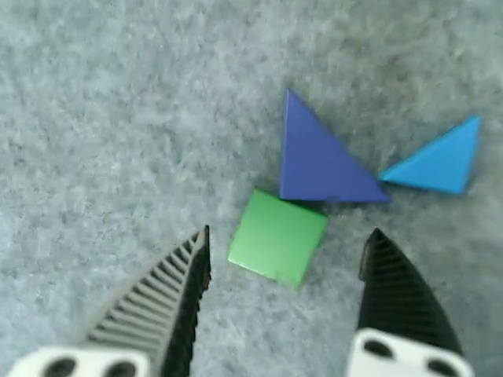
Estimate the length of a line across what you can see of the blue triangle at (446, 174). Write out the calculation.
Physical span ≈ 2.4 cm
Edges: (427, 145), (458, 193)
Apparent span = √((458 − 427)² + (193 − 145)²) = 57 px
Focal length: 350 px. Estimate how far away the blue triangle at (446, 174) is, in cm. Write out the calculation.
Depth = focal length × physical span ÷ apparent span = 350 × 2.4 ÷ 57 = 14.7 cm
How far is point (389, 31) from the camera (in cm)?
15.4
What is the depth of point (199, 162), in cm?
16.5
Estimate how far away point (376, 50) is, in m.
0.155
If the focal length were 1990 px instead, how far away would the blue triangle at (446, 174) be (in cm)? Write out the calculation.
Depth = focal length × physical span ÷ apparent span = 1990 × 2.4 ÷ 57 = 83.8 cm
